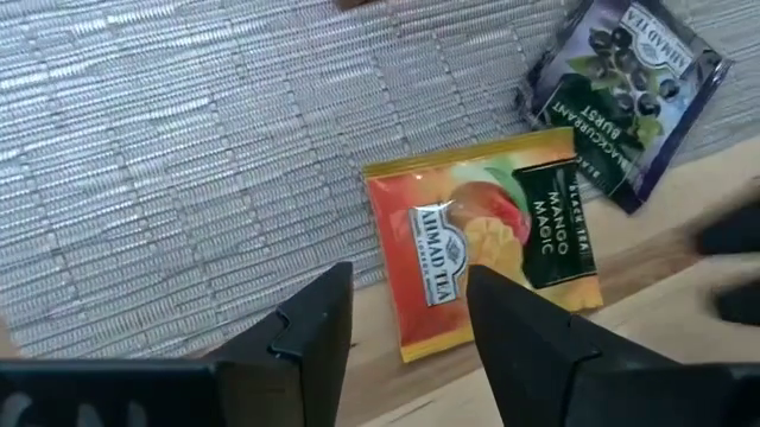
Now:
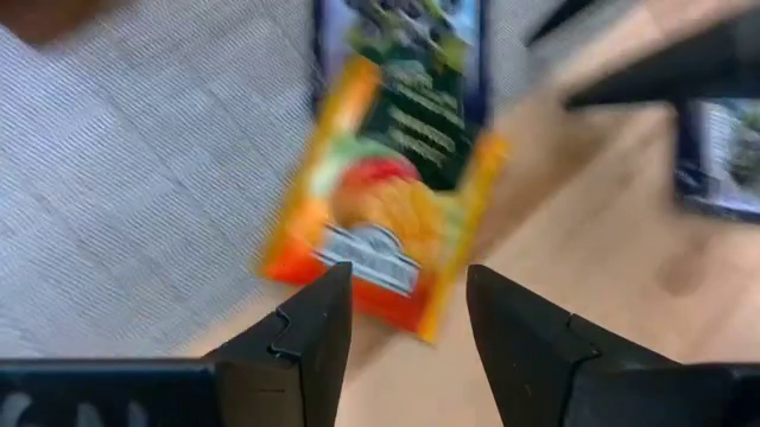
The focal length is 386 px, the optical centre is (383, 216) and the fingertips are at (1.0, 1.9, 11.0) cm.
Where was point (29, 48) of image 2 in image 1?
[337, 9]
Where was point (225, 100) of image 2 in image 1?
[458, 80]
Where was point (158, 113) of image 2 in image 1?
[406, 74]
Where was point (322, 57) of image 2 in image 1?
[544, 67]
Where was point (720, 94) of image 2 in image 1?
out of view
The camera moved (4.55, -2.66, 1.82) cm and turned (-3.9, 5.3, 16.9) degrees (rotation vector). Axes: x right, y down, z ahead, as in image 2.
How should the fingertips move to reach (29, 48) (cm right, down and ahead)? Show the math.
Match in image 1: (337, 9)
Lens distortion: small
Without the rotation = (337, 9) rotated by (3.9, -5.3, -16.9) degrees = (232, -2)
Parallax in x = 232 - 29 = 203 px
Pixels from centre = 232 - 383 = -151 px
Depth = (focal length * move right - pixels from centre * move ahead) / parallax = (386 * 4.55 - (-151) * 1.82) / 203 = (1756.3 - (-274.82)) / 203 = 2031.12 / 203 = 10.0 cm
Right of the camera = (x - centre x) * depth / focal length = (29 - 383) * 10.0 / 386 = -9.2 cm
Down from the camera = (y - centre y) * depth / focal length = (48 - 216) * 10.0 / 386 = -4.4 cm
From the fingertips = (right, down, depth) - fingertips = (-9.2, -4.4, 10.0) - (1.0, 1.9, 11.0) = (-10.2, -6.3, -1.0) cm
Between the fingers? no
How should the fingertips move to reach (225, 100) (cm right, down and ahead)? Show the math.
Match in image 1: (458, 80)
Lens distortion: small
Without the rotation = (458, 80) rotated by (3.9, -5.3, -16.9) degrees = (376, 40)
Parallax in x = 376 - 225 = 151 px
Pixels from centre = 376 - 383 = -7 px
Depth = (focal length * move right - pixels from centre * move ahead) / parallax = (386 * 4.55 - (-7) * 1.82) / 151 = (1756.3 - (-12.74)) / 151 = 1769.04 / 151 = 11.7 cm
Right of the camera = (x - centre x) * depth / focal length = (225 - 383) * 11.7 / 386 = -4.8 cm
Down from the camera = (y - centre y) * depth / focal length = (100 - 216) * 11.7 / 386 = -3.5 cm
From the fingertips = (right, down, depth) - fingertips = (-4.8, -3.5, 11.7) - (1.0, 1.9, 11.0) = (-5.8, -5.4, 0.7) cm
Between the fingers? no
